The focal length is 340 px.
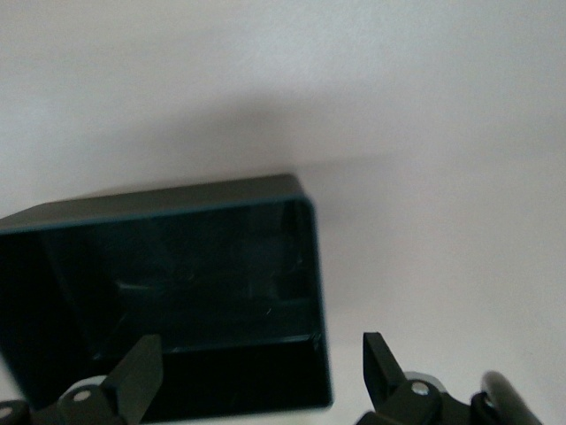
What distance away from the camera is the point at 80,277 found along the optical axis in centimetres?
38.8

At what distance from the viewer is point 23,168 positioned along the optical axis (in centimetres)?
37.0

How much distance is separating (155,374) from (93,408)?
0.157 ft

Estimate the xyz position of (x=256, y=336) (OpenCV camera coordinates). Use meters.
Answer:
(-0.036, 0.153, 0.425)

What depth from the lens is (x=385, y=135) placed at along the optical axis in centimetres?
35.5

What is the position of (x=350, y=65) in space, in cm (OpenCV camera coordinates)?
(6.3, -14.4, 33.1)

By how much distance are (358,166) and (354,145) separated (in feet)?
0.08

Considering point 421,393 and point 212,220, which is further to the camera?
point 212,220

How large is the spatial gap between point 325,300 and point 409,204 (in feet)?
0.51

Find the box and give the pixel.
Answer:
(178, 205)

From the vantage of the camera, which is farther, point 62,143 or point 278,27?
point 62,143

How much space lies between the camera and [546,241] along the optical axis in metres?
0.40

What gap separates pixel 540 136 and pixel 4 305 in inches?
21.67

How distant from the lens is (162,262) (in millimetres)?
391

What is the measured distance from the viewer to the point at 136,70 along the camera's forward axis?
333mm

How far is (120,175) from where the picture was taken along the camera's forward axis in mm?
372

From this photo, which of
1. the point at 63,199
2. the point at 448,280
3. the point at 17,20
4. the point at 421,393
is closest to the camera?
the point at 421,393

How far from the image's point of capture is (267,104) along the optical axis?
345 mm
